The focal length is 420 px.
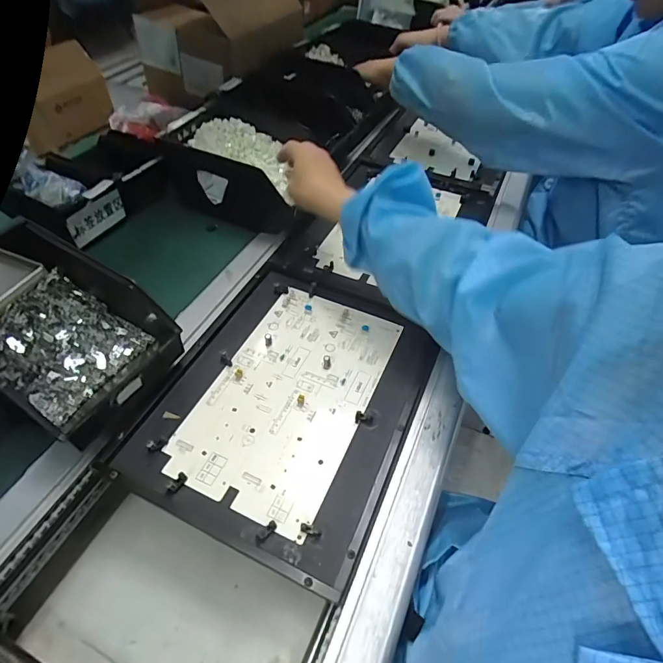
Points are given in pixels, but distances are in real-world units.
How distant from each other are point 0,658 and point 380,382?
1.442 ft

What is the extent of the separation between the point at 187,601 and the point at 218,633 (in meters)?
0.046

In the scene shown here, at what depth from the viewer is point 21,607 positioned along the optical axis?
16.63 inches

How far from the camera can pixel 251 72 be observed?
2.416 feet

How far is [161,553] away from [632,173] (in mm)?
795

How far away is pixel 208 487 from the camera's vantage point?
0.411 metres

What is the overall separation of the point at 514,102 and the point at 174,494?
2.204 ft

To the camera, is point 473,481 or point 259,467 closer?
point 259,467

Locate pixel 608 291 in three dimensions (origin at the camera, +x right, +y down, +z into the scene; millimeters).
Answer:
(150, -22, 227)

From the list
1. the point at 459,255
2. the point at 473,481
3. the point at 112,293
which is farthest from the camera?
the point at 473,481

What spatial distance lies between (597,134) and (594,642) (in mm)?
642

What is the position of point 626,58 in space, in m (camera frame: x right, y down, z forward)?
(0.366, -0.338, 0.522)

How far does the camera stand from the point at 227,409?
46.6 centimetres

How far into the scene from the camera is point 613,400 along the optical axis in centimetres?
19.9

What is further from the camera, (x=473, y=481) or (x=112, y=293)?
(x=473, y=481)

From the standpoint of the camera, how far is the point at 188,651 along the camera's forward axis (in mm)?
413

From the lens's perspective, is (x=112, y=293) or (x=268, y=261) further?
(x=268, y=261)

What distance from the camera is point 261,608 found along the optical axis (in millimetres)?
439

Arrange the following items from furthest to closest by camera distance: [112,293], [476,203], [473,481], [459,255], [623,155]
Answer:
[473,481] → [476,203] → [623,155] → [112,293] → [459,255]

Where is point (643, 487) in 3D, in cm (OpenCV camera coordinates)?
(12.6, 6.3, 17.0)

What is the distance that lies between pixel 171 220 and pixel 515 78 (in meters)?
0.537

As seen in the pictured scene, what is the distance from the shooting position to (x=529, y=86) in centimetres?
57.5

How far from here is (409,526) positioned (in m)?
0.386
